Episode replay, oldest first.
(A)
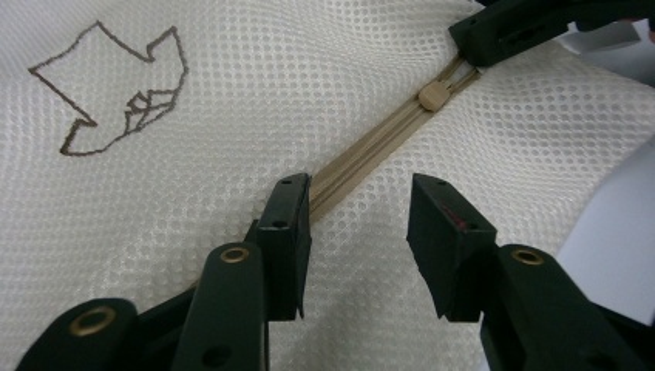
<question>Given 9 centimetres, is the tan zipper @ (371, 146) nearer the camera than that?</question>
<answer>No.</answer>
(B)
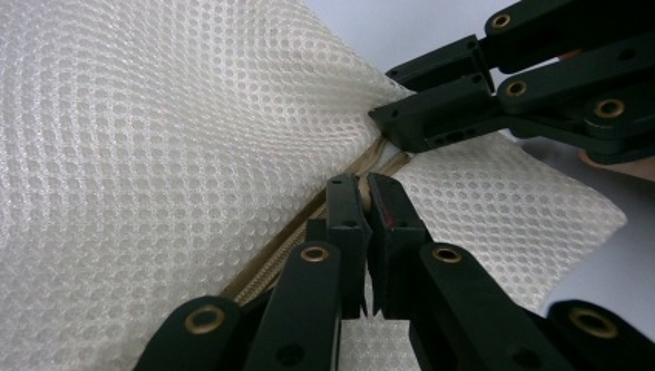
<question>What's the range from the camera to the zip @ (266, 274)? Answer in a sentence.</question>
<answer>The depth is 9.8 centimetres.</answer>
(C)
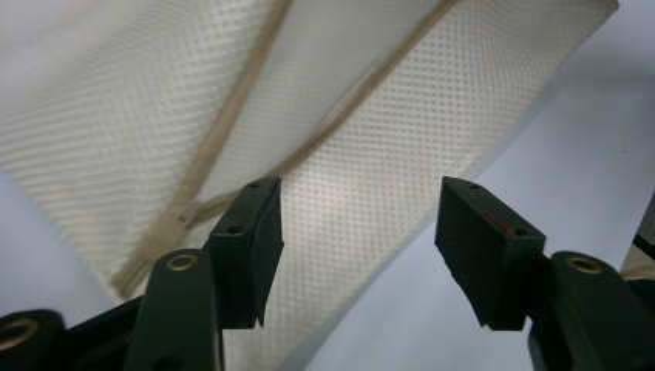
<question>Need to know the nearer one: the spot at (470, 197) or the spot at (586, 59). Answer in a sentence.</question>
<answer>The spot at (470, 197) is in front.</answer>
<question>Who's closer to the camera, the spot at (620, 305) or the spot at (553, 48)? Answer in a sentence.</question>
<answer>That's the spot at (620, 305).</answer>
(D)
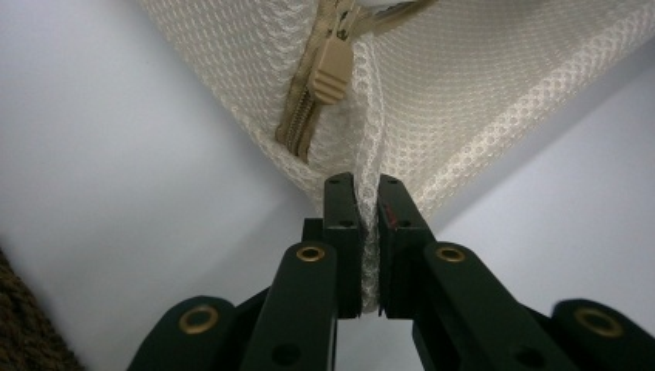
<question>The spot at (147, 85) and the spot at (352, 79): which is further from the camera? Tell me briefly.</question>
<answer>the spot at (147, 85)</answer>
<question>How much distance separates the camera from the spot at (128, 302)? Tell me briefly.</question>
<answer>Estimated at 11.9 centimetres.</answer>
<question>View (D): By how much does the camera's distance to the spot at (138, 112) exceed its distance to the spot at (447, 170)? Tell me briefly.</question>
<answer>Around 2.1 centimetres deeper.</answer>
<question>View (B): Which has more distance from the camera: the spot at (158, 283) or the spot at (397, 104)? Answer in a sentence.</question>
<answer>The spot at (397, 104) is deeper.</answer>
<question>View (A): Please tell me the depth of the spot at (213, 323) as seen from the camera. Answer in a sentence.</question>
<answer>The camera is 5.5 centimetres from the spot at (213, 323).</answer>
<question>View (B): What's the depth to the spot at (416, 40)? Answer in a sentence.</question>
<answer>It's 18.5 centimetres away.</answer>
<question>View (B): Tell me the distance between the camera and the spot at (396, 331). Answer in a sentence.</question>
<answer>The camera is 10.3 centimetres from the spot at (396, 331).</answer>
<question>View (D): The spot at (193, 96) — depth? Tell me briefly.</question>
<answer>14.3 centimetres.</answer>
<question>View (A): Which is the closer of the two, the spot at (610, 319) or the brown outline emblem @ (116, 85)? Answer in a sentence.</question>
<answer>The spot at (610, 319) is closest.</answer>
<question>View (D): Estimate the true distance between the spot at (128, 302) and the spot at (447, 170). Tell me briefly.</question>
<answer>Straight line: 12.2 centimetres.</answer>
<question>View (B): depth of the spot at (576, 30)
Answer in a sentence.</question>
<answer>I'd say 10.9 centimetres.</answer>
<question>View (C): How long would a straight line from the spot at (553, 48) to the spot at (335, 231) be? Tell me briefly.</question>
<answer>Just about 17.7 centimetres.</answer>
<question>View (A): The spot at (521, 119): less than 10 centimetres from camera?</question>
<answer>No.</answer>
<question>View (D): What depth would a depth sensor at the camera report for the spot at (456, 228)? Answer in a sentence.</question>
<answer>The spot at (456, 228) sits about 13.7 centimetres away.</answer>
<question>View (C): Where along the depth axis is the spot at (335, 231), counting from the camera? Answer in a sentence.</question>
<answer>The spot at (335, 231) sits about 17.9 centimetres away.</answer>
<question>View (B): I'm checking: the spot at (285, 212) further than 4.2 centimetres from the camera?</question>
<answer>Yes.</answer>
